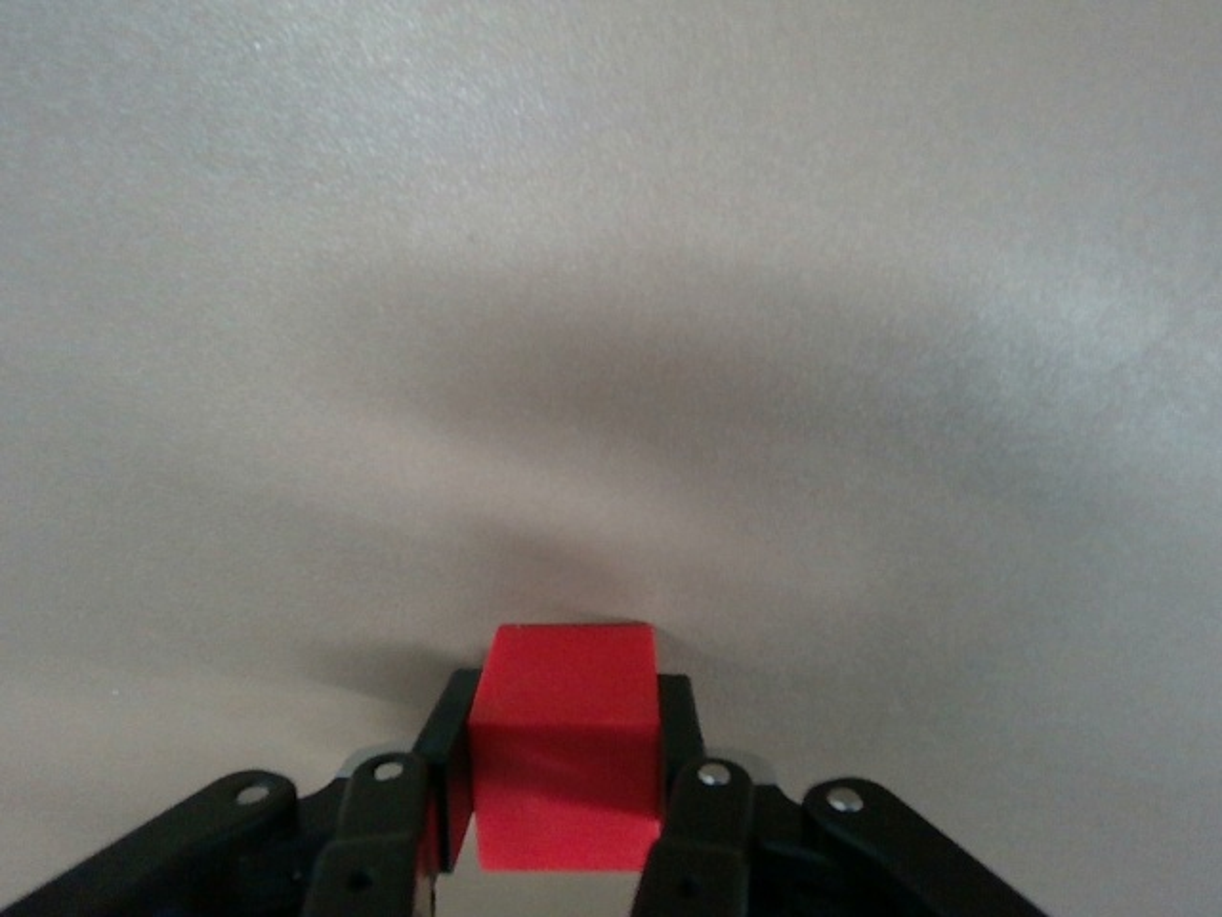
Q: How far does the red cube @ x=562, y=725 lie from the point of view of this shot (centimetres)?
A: Roughly 13.2 centimetres
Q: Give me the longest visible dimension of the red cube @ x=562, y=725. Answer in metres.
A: Roughly 0.047 metres
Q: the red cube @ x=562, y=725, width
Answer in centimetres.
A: Roughly 3.4 centimetres
